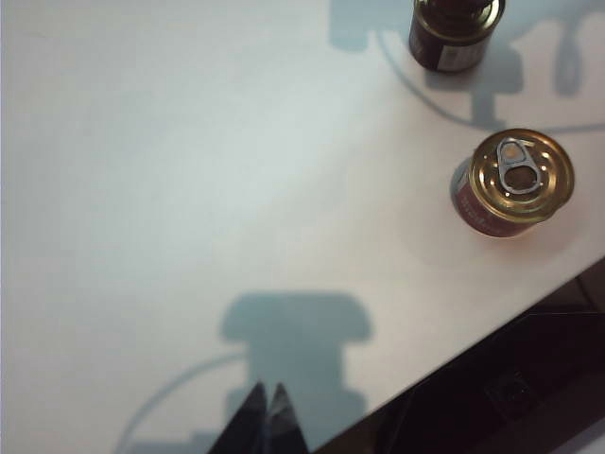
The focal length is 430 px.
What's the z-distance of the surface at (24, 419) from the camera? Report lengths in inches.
It's roughly 10.3 in from the lens.

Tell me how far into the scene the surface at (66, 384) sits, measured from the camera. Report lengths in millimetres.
Roughly 264 mm.

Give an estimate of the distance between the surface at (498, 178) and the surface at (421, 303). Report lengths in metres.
The distance is about 0.082 m.

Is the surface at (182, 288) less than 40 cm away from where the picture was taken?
Yes

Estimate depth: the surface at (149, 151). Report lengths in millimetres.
It's about 299 mm away.

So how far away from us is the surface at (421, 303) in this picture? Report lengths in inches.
Depth: 10.0 in.

